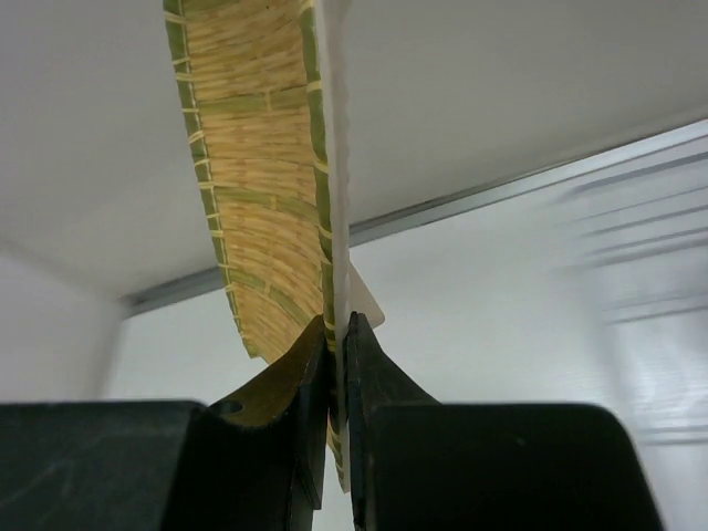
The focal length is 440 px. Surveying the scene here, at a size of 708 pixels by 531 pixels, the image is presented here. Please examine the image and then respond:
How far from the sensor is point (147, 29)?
0.39m

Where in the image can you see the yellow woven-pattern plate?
(260, 165)

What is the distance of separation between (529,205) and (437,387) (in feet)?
0.79

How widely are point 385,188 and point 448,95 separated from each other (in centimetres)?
14.7

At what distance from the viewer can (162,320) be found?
2.414 ft

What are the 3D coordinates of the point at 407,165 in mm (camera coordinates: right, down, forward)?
(63, -126, 533)

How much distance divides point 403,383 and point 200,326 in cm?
65.2

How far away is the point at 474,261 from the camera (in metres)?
0.52

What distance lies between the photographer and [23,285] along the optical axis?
2.307 ft

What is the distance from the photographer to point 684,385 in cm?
36.7

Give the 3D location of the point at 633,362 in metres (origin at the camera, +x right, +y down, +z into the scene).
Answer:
(0.251, 0.085, 0.392)

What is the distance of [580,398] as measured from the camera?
15.66 inches

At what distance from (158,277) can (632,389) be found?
677 mm

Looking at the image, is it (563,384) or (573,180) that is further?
(573,180)

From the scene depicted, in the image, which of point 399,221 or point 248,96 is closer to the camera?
point 248,96

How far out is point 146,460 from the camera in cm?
3.1

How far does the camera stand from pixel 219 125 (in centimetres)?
18.8

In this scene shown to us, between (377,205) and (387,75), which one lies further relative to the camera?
(377,205)
